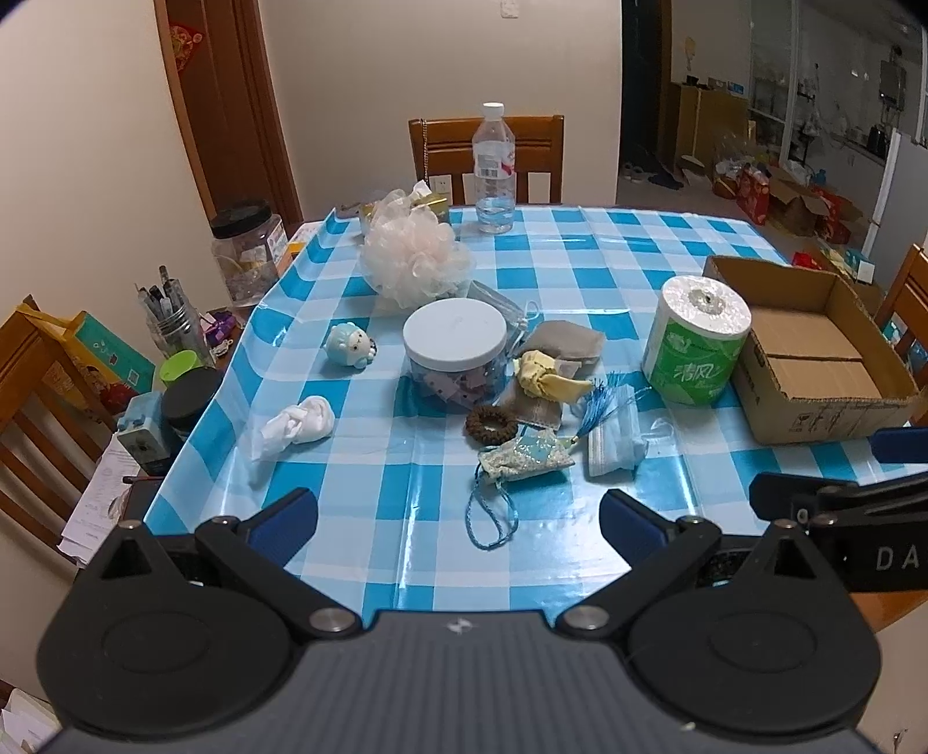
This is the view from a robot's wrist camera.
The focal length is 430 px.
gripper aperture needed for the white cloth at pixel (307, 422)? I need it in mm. 34 millimeters
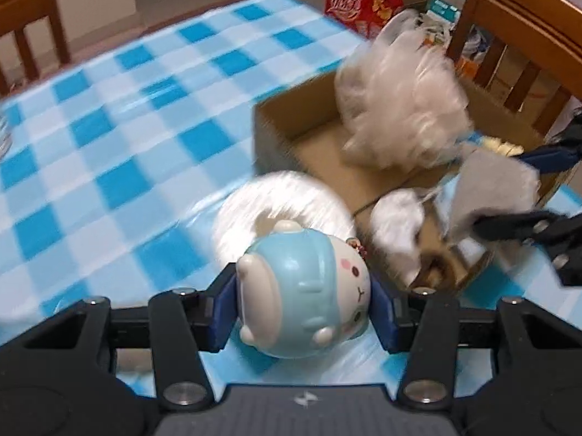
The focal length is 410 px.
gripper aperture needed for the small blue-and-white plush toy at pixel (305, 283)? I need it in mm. 43 millimeters
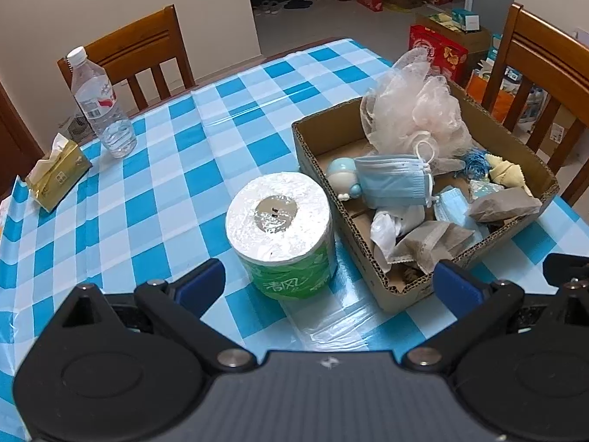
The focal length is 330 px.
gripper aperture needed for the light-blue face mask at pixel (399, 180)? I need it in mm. 54 millimeters
